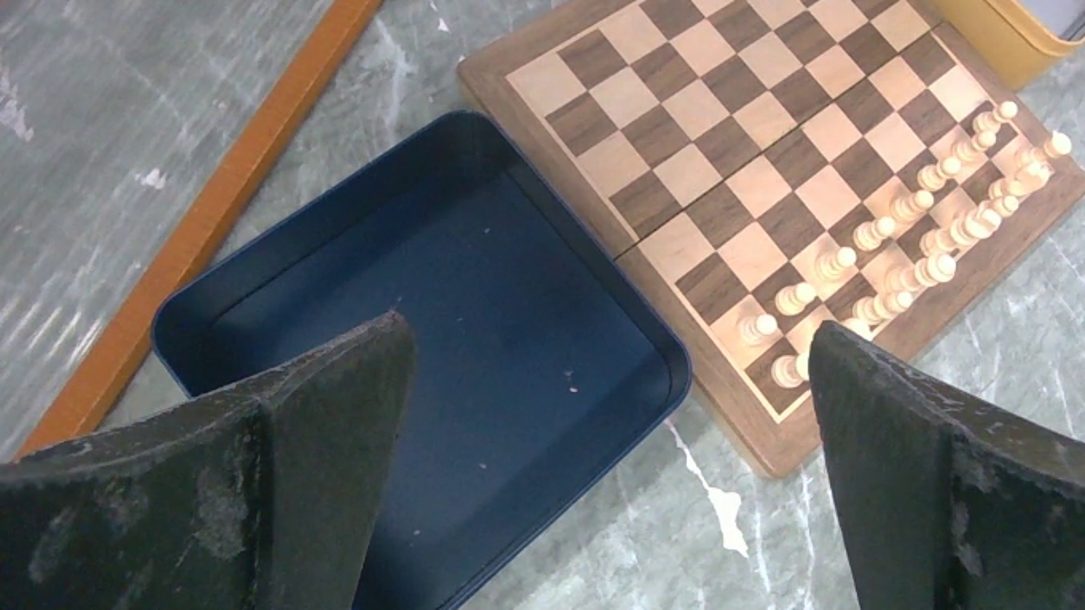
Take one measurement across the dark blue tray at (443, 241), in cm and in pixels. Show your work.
Real size ≈ 19.8 cm
Edge pixels: (309, 206), (550, 521)
Size in pixels = √((550 − 309)² + (521 − 206)²) = 397 px
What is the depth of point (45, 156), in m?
0.361
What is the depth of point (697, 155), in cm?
39.8
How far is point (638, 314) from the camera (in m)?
0.371
